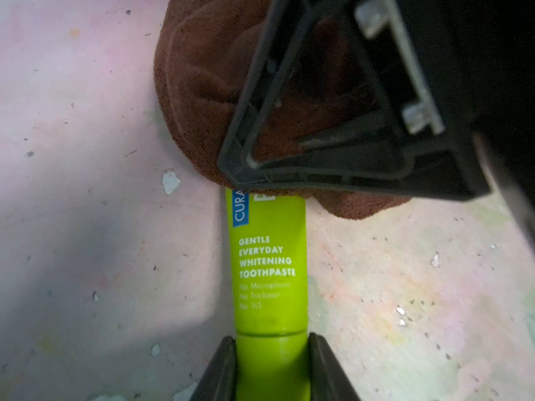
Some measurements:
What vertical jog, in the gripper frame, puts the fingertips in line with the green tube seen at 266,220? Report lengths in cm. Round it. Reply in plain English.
Viewed through the wrist-mounted camera, the green tube seen at 266,220 is displaced vertically from the gripper's boresight by 4 centimetres up.
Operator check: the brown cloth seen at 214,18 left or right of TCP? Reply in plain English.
Horizontally, the brown cloth seen at 214,18 is offset from the gripper to the left.
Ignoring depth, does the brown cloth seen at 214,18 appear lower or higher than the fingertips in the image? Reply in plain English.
In the image, the brown cloth seen at 214,18 appears higher than the fingertips.
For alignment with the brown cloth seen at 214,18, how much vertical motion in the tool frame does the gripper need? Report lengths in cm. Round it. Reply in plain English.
According to the wrist camera, the brown cloth seen at 214,18 sits relative to the claw's center line at 11 centimetres up.
